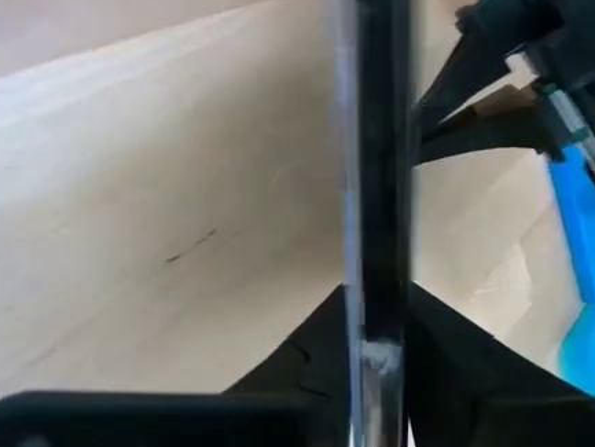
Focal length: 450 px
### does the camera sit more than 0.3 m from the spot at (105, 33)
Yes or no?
no

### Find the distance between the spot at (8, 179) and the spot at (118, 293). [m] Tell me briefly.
Taking depth into account, the spot at (8, 179) and the spot at (118, 293) are 0.048 m apart.

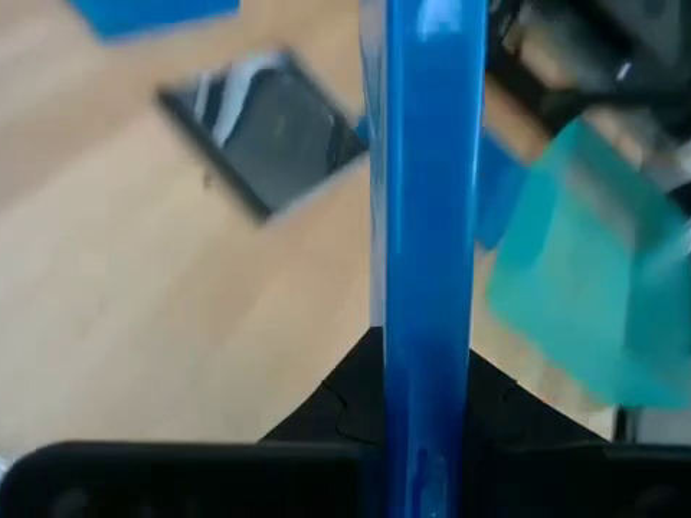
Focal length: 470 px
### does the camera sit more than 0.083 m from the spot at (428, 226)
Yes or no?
no

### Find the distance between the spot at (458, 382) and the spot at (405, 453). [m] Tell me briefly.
Taking depth into account, the spot at (458, 382) and the spot at (405, 453) are 0.014 m apart.

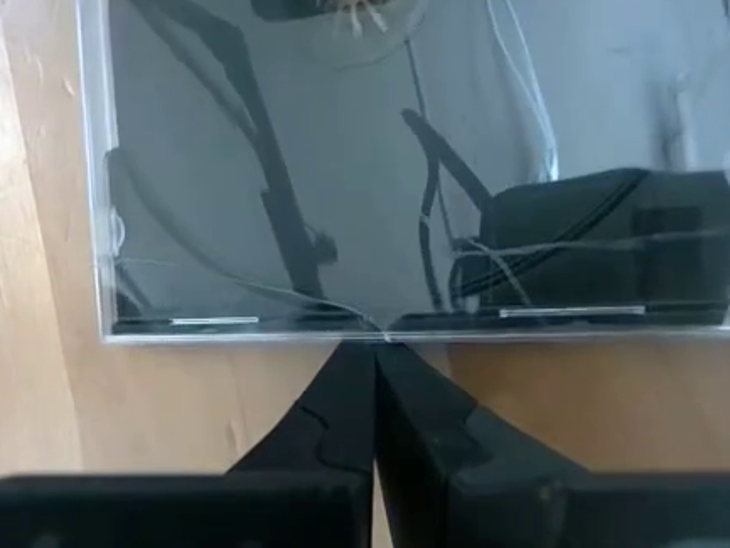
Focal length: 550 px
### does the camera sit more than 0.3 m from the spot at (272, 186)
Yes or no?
no

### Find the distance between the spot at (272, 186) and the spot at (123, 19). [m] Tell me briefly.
Taking depth into account, the spot at (272, 186) and the spot at (123, 19) are 0.052 m apart.

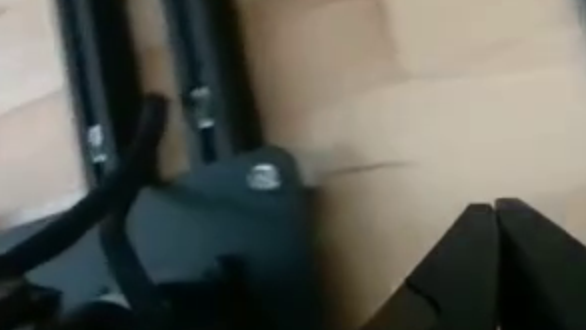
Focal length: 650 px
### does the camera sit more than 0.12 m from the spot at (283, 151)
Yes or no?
yes

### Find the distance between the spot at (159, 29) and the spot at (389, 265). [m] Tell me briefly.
Taking depth into account, the spot at (159, 29) and the spot at (389, 265) are 0.134 m apart.

